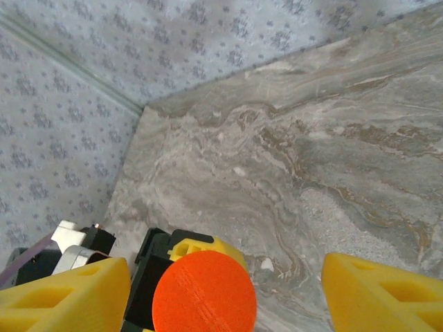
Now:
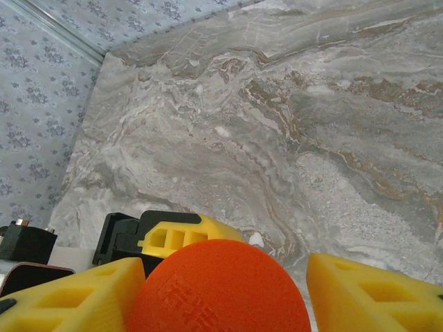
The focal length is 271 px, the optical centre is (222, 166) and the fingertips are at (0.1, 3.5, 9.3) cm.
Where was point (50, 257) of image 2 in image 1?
[110, 251]
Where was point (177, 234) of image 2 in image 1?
[195, 249]
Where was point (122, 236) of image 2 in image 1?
[157, 245]
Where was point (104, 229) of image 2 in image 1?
[145, 239]
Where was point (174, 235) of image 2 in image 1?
[193, 249]
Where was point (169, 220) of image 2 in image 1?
[191, 238]
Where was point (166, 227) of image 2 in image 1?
[188, 243]
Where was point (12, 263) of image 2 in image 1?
[91, 250]
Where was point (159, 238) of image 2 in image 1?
[183, 250]
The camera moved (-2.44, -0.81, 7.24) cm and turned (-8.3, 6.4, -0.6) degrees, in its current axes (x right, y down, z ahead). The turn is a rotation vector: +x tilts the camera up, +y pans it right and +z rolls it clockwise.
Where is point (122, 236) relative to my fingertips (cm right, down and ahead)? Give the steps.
Same point in image 1: (157, 245)
Lens distortion: small
Corrected for the turn = (157, 245) rotated by (8.3, -6.4, 0.6) degrees = (126, 205)
Disparity in y = 205 − 236 = -31 px
Pixels from centre = 205 − 166 = 39 px
Depth = (focal length × move down − pixels from centre × move ahead) ÷ disparity = (271 × (-0.81) − 39 × 7.24) ÷ (-31) = (-219.51 − 282.36) ÷ (-31) = -501.87 ÷ (-31) = 16.2 cm
Right of the camera = (x − centre x) × depth ÷ focal length = (122 − 222) × 16.2 ÷ 271 = -6.0 cm
Down from the camera = (y − centre y) × depth ÷ focal length = (236 − 166) × 16.2 ÷ 271 = 4.2 cm
Offset = (right, down, depth) − fingertips = (-6.0, 4.2, 16.2) − (0.1, 3.5, 9.3) = (-6.1, 0.7, 6.9) cm
If I closed now, would that point be between the fingertips? no
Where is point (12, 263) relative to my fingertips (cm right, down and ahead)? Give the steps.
Same point in image 1: (91, 250)
Lens distortion: small
Corrected for the turn = (91, 250) rotated by (8.3, -6.4, 0.6) degrees = (56, 211)
Disparity in y = 211 − 263 = -52 px
Pixels from centre = 211 − 166 = 45 px
Depth = (focal length × move down − pixels from centre × move ahead) ÷ disparity = (271 × (-0.81) − 45 × 7.24) ÷ (-52) = (-219.51 − 325.8) ÷ (-52) = -545.31 ÷ (-52) = 10.5 cm
Right of the camera = (x − centre x) × depth ÷ focal length = (12 − 222) × 10.5 ÷ 271 = -8.1 cm
Down from the camera = (y − centre y) × depth ÷ focal length = (263 − 166) × 10.5 ÷ 271 = 3.8 cm
Offset = (right, down, depth) − fingertips = (-8.1, 3.8, 10.5) − (0.1, 3.5, 9.3) = (-8.2, 0.3, 1.2) cm
If I closed now, would that point be between the fingertips? no
